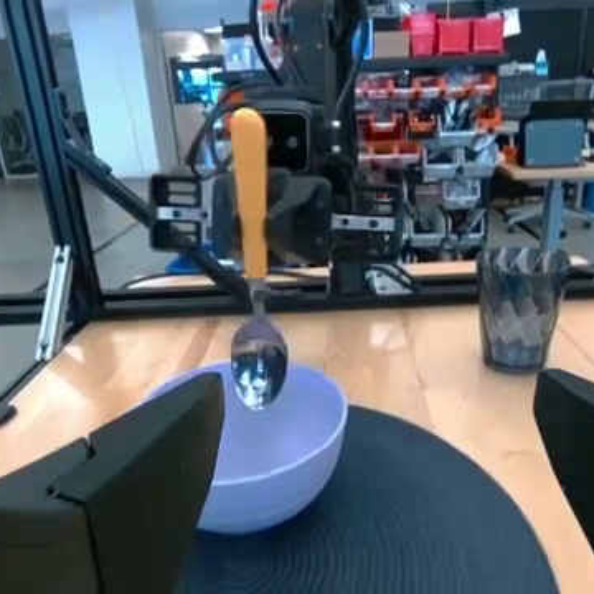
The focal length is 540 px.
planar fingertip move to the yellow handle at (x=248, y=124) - Left: 0.051 m, up: 0.044 m
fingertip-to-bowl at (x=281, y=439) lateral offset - Left: 0.046 m
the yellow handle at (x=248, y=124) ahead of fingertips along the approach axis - 0.194 m
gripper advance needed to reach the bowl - 0.258 m
